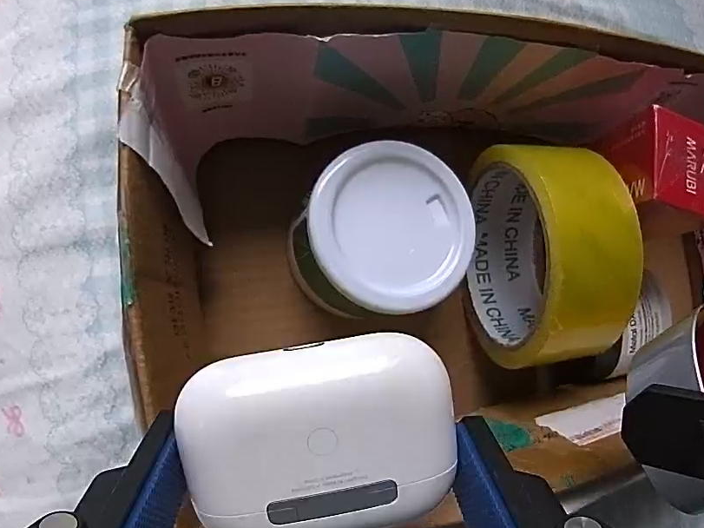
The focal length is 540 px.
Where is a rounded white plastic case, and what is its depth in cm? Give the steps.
Pixel: (320, 441)
Edges: (182, 466), (453, 418)
Span in pixels = sqrt((453 - 182)^2 + (466 - 418)^2) = 275 px
True span: about 5.5 cm
Distance from the camera = focal length * true span / span in pixels = 540 * 5.5 / 275 = 10.8 cm
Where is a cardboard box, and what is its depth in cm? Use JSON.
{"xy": [667, 155], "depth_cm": 17.3}
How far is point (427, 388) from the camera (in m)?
0.104
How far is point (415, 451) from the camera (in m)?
0.102
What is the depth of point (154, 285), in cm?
16.2
